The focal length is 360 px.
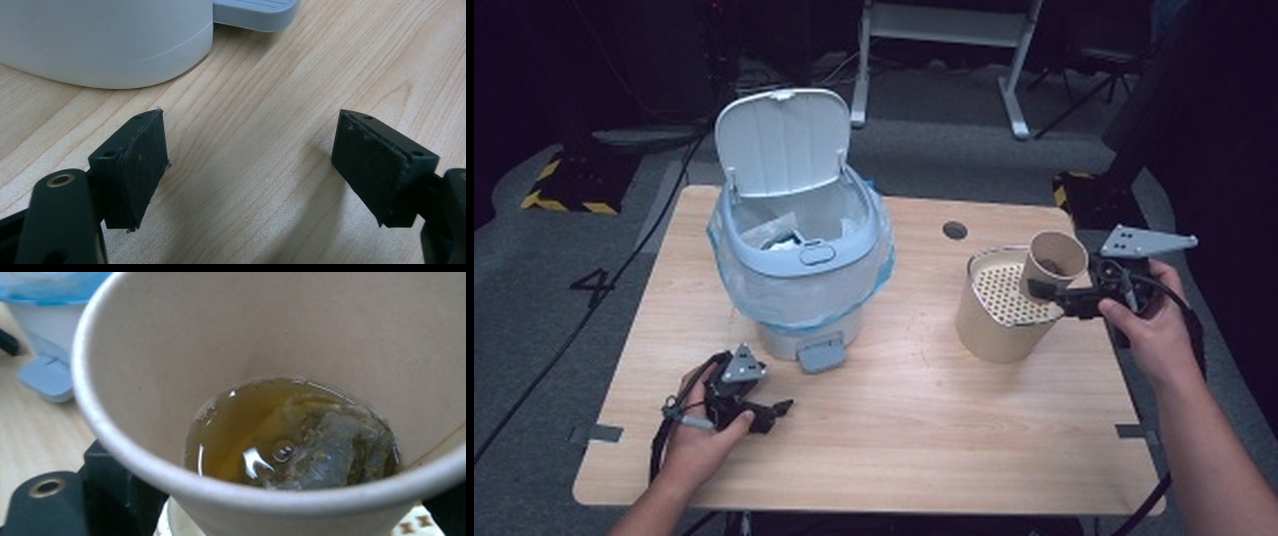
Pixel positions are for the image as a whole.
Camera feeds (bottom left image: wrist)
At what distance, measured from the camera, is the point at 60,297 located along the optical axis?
0.270m

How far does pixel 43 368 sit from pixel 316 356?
34.1 centimetres

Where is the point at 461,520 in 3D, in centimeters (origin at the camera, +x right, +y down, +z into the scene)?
(4.6, 2.4, 7.1)

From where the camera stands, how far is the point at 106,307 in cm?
7.0

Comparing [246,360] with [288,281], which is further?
[246,360]

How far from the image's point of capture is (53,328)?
0.320 m

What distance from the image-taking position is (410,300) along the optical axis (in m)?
0.080

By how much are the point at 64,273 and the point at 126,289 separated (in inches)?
8.39

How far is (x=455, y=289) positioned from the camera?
69 mm

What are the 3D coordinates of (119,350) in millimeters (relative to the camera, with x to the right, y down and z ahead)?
(-23, -11, 74)

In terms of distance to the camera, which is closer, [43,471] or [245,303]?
[245,303]

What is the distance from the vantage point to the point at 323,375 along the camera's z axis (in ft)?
0.394

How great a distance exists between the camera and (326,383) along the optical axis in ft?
0.399

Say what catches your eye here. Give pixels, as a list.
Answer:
- soggy tea bag (311, 447)
- cup (304, 389)

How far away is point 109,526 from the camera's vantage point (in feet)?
0.248

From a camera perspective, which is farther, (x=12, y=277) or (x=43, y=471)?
(x=43, y=471)

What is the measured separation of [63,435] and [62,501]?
0.320 m

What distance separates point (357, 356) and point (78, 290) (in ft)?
0.751
